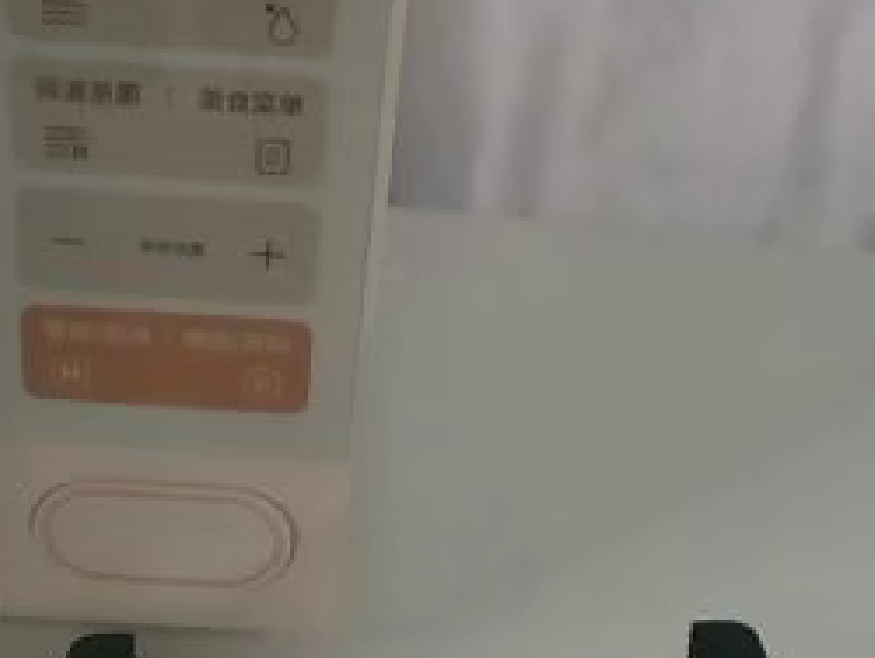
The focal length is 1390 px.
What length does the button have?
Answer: Roughly 6.5 centimetres
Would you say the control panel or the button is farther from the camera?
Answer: The button
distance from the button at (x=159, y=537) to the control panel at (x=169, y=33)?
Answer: Roughly 13.4 centimetres
